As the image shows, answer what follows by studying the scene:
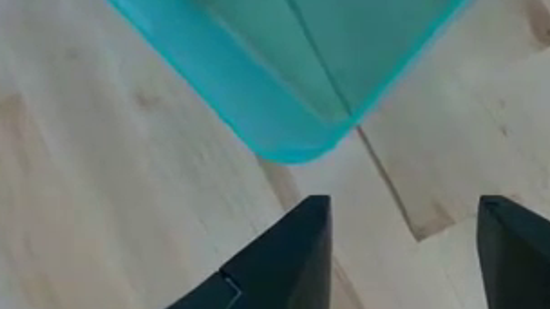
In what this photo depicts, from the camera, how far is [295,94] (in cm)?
24.5

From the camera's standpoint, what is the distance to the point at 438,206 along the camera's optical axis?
0.230 meters

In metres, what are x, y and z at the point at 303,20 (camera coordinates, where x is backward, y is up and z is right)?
(-0.241, 0.055, 0.012)

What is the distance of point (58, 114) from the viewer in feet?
0.931

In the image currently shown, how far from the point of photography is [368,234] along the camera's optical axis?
24.1 centimetres

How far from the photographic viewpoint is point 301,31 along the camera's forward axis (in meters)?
0.242

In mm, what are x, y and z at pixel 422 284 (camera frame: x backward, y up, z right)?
(-235, -52, 60)

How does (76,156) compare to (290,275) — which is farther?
(76,156)

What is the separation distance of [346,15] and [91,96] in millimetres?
122

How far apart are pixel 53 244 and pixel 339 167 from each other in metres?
0.140

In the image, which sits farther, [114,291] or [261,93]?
[114,291]

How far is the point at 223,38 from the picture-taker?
0.253 metres

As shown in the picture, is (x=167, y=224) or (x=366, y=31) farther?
(x=167, y=224)

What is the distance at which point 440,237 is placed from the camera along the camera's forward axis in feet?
0.757

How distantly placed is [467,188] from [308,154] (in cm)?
6.4

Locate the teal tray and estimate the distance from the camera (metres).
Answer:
(326, 20), 0.238 metres

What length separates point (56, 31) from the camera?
281 millimetres

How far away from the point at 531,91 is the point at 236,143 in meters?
0.123
